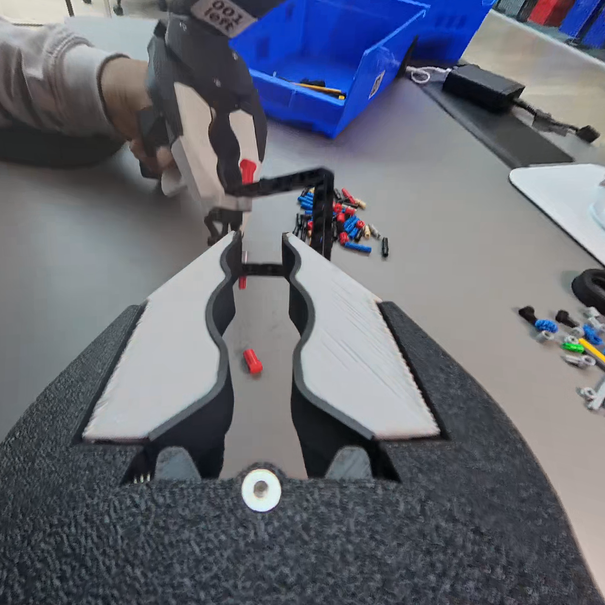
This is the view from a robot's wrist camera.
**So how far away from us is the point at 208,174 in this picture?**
The point at 208,174 sits about 7.9 inches away.

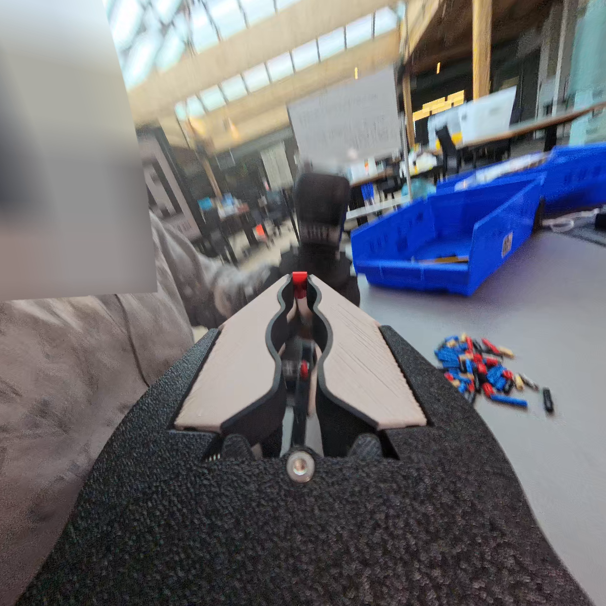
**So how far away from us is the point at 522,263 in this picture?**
The point at 522,263 sits about 15.9 inches away.

